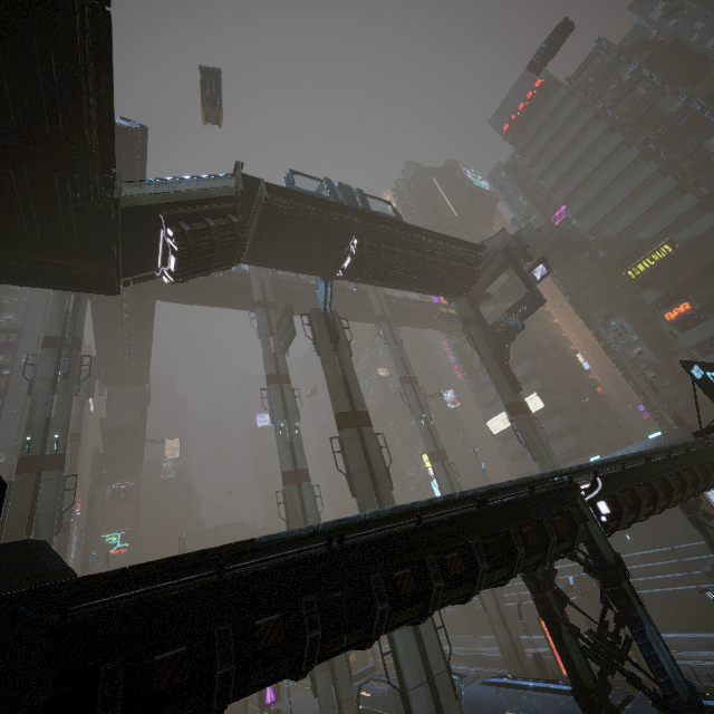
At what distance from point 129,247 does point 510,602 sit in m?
51.6

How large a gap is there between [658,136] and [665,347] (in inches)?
936

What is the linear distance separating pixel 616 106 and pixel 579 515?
5771 centimetres

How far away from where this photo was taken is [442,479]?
3500 centimetres

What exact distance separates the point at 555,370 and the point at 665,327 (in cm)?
1684

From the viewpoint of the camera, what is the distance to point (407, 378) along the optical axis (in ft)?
134

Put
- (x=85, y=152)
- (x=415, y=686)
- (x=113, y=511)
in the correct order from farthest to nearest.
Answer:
(x=113, y=511), (x=415, y=686), (x=85, y=152)

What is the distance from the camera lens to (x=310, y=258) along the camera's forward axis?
23625mm

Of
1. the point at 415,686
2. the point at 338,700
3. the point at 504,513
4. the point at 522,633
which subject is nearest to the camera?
the point at 504,513

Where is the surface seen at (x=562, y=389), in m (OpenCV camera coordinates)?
(31.06, 4.97, 53.88)

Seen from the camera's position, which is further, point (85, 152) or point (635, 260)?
point (635, 260)

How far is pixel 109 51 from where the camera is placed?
37.0 feet

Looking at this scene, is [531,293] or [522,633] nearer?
[531,293]

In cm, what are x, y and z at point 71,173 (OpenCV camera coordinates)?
(-1050, -676, 1315)

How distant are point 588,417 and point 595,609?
26.7 metres

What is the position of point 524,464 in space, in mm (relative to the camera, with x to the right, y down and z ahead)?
(25206, 16162, 53594)

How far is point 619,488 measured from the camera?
12.2 metres

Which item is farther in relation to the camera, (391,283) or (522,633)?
(522,633)

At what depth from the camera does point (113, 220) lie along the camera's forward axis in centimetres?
1508

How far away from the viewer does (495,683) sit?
56.4 feet

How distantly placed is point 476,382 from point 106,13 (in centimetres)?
6018

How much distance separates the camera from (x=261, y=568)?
570 cm

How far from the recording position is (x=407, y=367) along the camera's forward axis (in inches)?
1651
